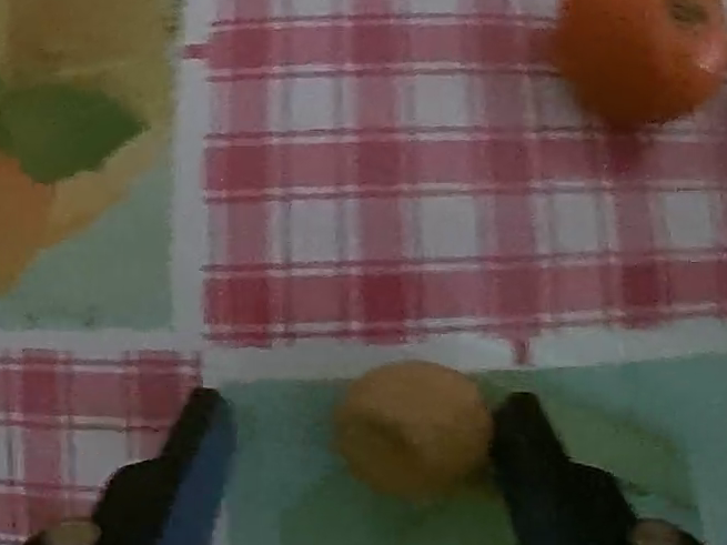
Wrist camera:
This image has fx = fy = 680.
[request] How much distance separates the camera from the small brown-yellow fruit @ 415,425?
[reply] 0.111 metres.
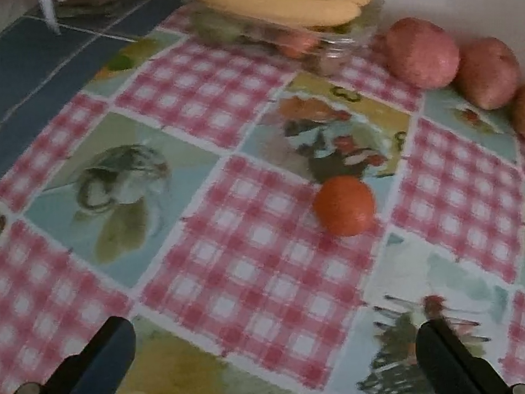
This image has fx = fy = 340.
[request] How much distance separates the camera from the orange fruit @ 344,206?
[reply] 0.197 metres.
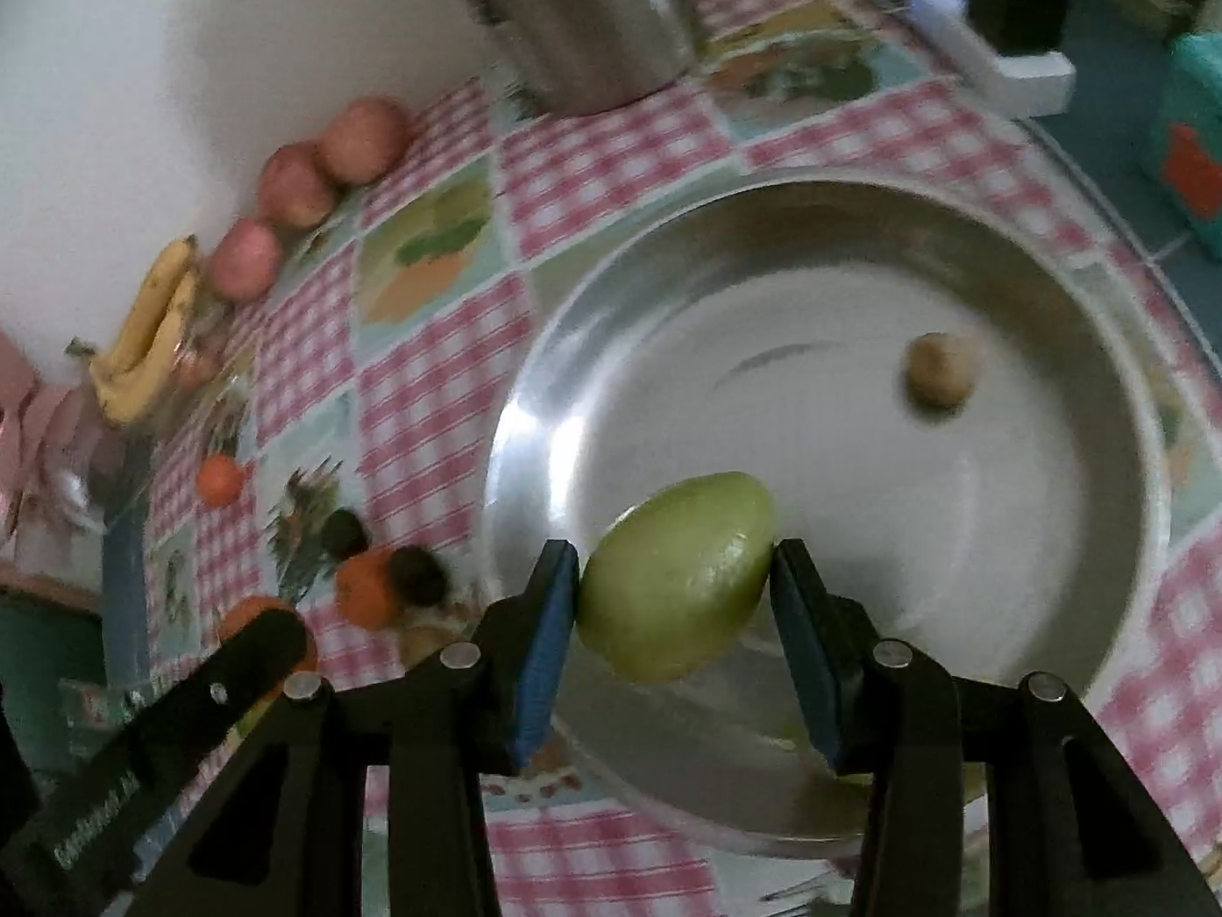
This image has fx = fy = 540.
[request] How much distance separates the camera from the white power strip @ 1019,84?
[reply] 0.178 metres.
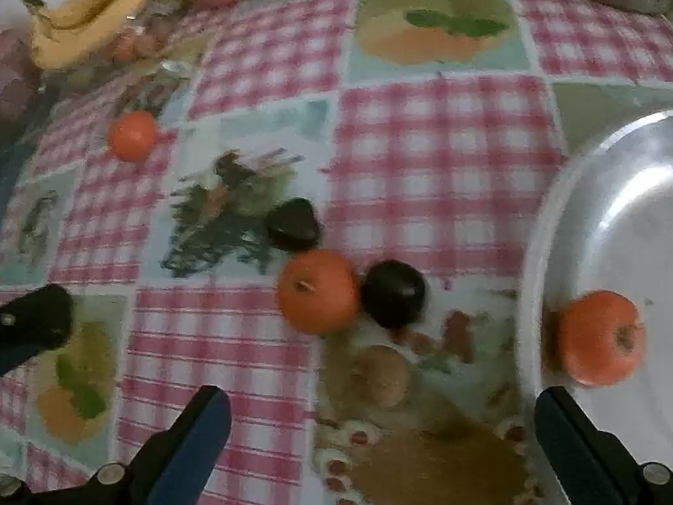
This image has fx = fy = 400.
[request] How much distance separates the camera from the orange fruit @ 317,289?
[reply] 0.155 metres.
